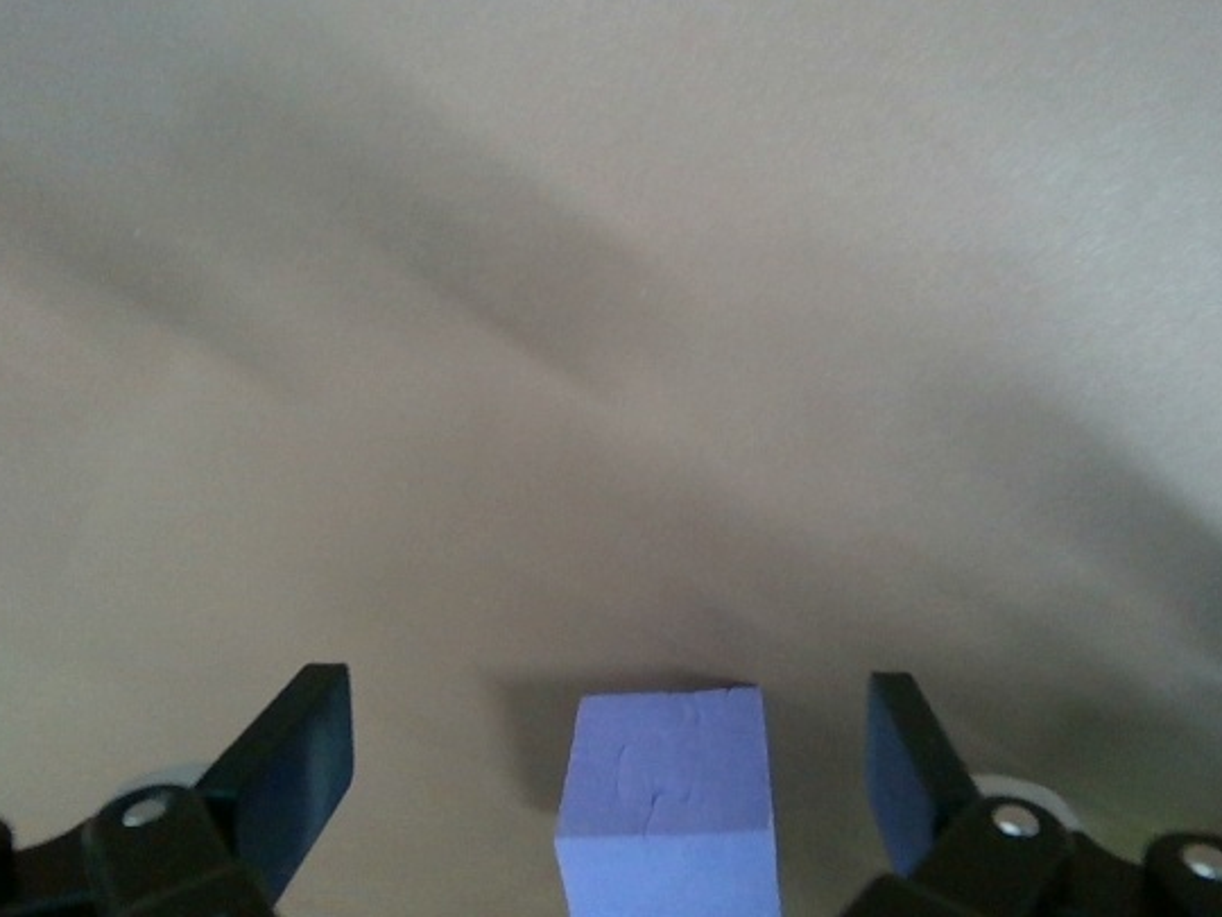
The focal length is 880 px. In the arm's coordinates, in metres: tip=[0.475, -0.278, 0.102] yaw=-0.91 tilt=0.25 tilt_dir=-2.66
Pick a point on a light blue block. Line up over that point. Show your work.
Light blue block: at (666, 816)
Going straight down, the gripper lands at: (647, 469)
Offset right in the picture ~ 0.006 m
Offset up in the picture ~ -0.086 m
Picture right, in the arm's axes = (cos(yaw), sin(yaw)) = (cos(-0.91), sin(-0.91)) = (0.614, -0.790)
Picture up, in the arm's axes = (-sin(yaw), cos(yaw)) = (0.790, 0.614)
Move = offset right * picture right + offset up * picture up = 0.006 * (0.614, -0.790) + (-0.086) * (0.790, 0.614) = (-0.064, -0.058) m
Target = tip + move = (0.475, -0.278) + (-0.064, -0.058) = (0.411, -0.336) m
Distance to move = sqrt((-0.064)**2 + (-0.058)**2) = 0.086 m
Lined up already (within 0.02 m)? 0.086 >= 0.02, so no
